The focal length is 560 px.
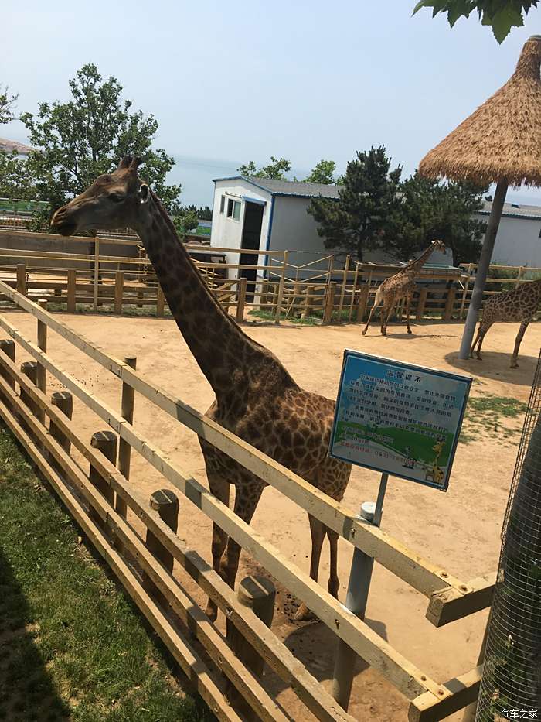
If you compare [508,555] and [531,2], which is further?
[531,2]

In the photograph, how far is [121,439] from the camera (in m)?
3.93

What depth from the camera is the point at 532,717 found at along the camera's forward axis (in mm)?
1754

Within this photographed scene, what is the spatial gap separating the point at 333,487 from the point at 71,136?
21644 mm

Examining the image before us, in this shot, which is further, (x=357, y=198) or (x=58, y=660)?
(x=357, y=198)

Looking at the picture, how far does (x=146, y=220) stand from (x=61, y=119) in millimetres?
21173

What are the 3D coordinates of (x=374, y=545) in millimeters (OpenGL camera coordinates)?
(351, -624, -1898)

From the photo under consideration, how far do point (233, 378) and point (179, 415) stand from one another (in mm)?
532

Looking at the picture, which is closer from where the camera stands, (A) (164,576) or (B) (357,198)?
(A) (164,576)

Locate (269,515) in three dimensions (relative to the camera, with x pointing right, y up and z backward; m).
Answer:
(-0.01, -1.42, -5.16)

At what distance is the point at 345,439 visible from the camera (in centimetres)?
217

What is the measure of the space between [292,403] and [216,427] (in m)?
0.97

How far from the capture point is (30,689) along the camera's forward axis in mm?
2967

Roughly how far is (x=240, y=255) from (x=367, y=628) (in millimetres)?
20763

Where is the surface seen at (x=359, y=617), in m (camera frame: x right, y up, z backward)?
(0.33, -0.94, -2.05)

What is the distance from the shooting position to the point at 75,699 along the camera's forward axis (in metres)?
2.95

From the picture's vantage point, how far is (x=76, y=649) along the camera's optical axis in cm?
324

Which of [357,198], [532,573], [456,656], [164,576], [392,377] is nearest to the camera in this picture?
[532,573]

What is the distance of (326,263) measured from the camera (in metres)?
20.3

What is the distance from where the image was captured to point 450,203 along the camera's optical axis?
1953cm

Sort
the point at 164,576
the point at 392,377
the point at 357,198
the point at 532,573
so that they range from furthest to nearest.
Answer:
1. the point at 357,198
2. the point at 164,576
3. the point at 392,377
4. the point at 532,573

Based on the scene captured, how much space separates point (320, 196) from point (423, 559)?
63.2 feet

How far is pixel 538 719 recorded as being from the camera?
175 centimetres
